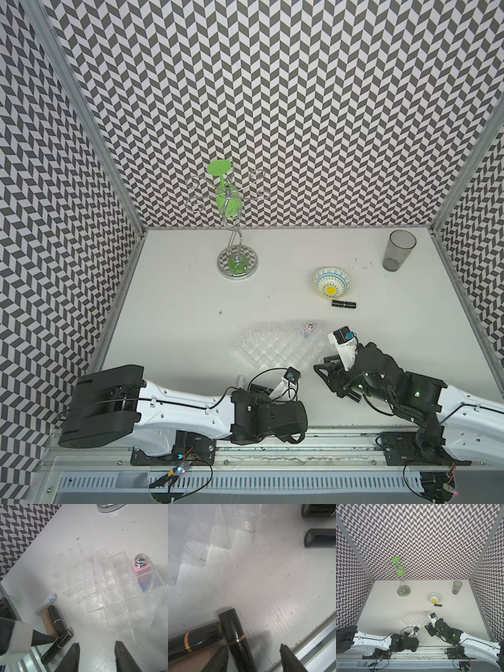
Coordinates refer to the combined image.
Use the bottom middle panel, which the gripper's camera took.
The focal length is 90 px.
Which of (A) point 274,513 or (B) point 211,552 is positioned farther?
(A) point 274,513

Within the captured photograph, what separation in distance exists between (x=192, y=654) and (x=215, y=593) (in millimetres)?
68

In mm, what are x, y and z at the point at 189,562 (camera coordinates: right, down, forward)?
(-79, -29, 118)

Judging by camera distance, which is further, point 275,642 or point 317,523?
point 317,523

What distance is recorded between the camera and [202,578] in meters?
0.12

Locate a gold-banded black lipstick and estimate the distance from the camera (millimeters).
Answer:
(235, 641), 97 millimeters

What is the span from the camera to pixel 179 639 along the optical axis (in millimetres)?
92

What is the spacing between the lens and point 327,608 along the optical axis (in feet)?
0.43

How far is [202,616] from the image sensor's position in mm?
110

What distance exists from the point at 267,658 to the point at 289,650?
0.159 ft

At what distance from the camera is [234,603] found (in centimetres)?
11.8

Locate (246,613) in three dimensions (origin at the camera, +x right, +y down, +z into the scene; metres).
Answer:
(-0.006, 0.031, 0.118)

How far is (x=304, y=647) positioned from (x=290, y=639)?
19mm

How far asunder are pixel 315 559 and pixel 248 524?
0.11 m

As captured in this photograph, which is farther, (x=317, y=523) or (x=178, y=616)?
(x=317, y=523)

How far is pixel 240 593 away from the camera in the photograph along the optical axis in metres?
0.12

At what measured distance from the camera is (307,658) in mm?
116

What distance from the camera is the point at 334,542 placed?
0.439 feet
